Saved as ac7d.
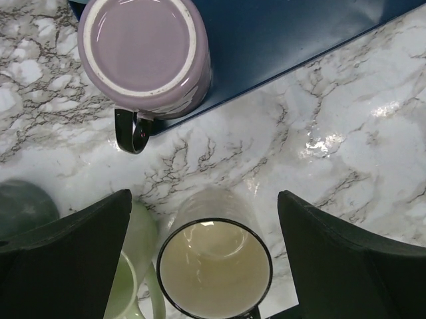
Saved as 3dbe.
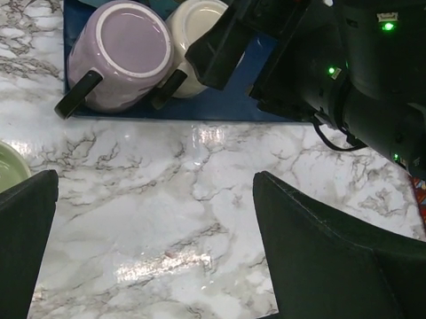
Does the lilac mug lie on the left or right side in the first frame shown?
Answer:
left
